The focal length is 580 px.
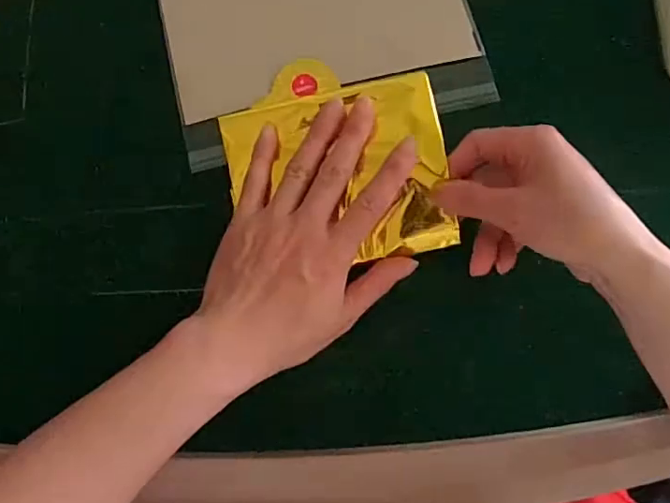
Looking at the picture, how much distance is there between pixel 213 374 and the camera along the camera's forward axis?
0.30 meters

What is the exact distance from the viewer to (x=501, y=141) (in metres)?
0.31

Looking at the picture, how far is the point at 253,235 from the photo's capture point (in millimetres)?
316

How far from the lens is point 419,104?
326 mm

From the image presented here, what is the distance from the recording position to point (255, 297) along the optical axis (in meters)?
0.30
